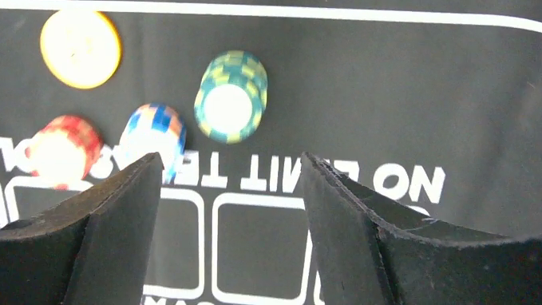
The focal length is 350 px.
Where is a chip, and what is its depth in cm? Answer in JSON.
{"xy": [79, 35], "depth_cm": 21.2}
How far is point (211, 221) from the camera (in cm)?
25.4
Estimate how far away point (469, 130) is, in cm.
21.4
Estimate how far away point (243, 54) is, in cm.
20.9
